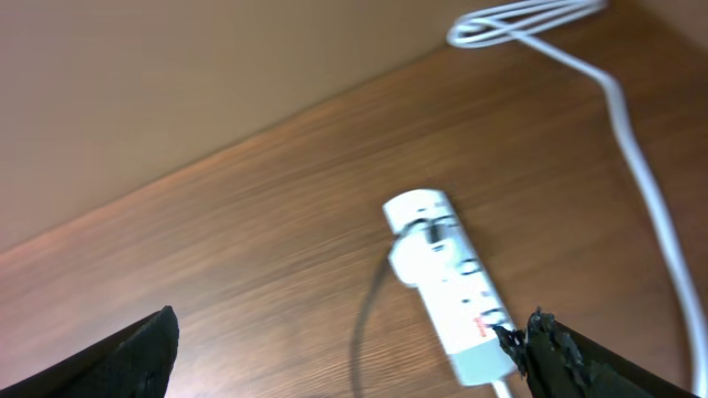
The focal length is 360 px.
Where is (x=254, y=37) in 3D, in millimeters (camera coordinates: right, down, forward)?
(-118, -199, 441)

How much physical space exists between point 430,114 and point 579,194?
210 mm

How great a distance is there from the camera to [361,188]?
0.473 m

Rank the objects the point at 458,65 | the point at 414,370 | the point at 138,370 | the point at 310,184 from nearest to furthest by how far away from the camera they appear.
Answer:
the point at 138,370
the point at 414,370
the point at 310,184
the point at 458,65

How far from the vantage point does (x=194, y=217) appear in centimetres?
51.5

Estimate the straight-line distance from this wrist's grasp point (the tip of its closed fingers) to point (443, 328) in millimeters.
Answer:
283

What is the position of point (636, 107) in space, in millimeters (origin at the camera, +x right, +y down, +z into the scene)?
(343, -108, 427)

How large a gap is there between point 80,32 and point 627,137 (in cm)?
61.1

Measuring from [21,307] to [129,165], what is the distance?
256 millimetres

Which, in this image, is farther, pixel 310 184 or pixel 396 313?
pixel 310 184

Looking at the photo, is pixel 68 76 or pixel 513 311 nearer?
pixel 513 311

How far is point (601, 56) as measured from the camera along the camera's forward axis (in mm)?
474

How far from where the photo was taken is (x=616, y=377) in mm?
63

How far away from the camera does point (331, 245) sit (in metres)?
0.444

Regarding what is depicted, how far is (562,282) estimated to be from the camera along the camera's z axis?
0.362 metres

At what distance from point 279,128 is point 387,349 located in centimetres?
35.5

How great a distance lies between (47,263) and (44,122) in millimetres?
241

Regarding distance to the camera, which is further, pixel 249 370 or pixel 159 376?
pixel 249 370

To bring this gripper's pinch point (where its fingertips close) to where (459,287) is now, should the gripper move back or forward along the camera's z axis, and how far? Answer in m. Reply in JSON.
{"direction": "forward", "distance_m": 0.265}

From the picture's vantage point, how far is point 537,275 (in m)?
0.371

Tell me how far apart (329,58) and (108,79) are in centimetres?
27.4

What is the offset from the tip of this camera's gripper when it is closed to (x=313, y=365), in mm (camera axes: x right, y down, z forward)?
(-39, 144, 287)

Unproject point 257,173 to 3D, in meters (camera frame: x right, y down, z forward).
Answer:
(-0.137, -0.036, 0.526)

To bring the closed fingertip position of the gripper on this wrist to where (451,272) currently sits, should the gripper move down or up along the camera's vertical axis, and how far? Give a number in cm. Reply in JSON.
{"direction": "down", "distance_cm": 4.2}

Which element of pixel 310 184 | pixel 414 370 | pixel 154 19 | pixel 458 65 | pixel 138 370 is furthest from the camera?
pixel 458 65

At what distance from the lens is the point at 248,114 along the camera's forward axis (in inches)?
20.96

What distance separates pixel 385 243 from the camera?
0.428 metres
